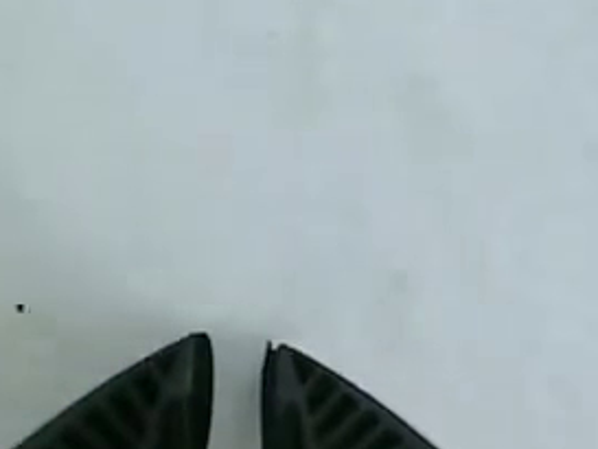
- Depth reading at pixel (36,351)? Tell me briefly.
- Roughly 0.143 metres.
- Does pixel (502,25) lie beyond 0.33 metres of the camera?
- No
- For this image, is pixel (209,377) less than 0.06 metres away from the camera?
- No
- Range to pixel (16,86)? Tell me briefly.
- About 0.137 metres from the camera.
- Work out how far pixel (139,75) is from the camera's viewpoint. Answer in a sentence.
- I'd estimate 0.138 metres.
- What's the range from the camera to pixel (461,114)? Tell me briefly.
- Roughly 0.143 metres.
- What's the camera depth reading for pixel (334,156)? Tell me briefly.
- Roughly 0.142 metres from the viewpoint.
